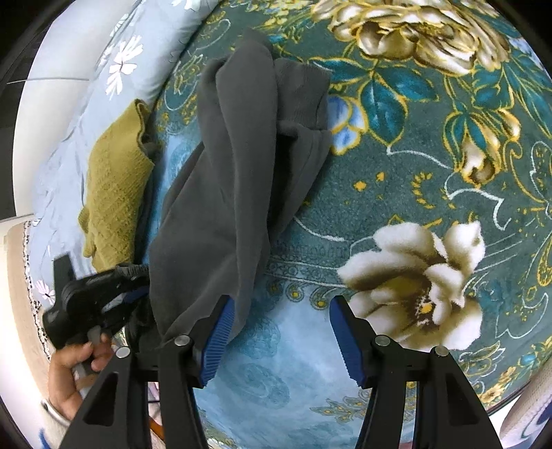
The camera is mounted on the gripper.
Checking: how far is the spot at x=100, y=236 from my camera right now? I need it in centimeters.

32.1

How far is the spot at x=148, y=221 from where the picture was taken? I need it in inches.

14.6

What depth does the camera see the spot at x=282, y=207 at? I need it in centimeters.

20.7

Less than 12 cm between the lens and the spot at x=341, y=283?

no

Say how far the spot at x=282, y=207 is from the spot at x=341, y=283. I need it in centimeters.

9.7

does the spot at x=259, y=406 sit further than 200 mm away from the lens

yes

